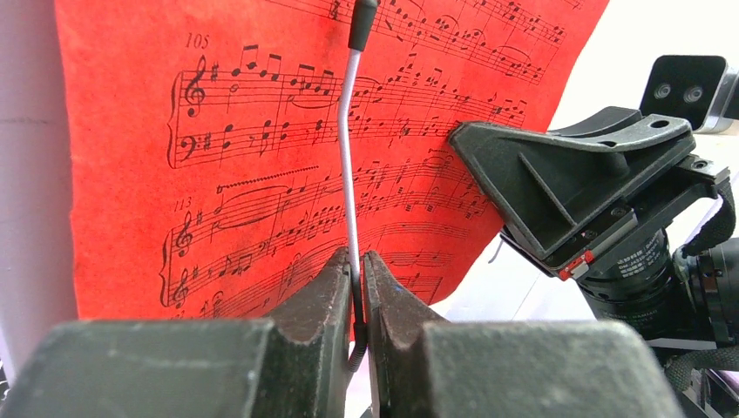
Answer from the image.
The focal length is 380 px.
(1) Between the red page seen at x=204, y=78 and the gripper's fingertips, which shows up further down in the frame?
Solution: the gripper's fingertips
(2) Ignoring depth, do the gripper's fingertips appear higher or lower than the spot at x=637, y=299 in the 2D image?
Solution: higher
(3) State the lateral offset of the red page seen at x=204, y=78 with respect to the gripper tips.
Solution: left by 0.037 metres
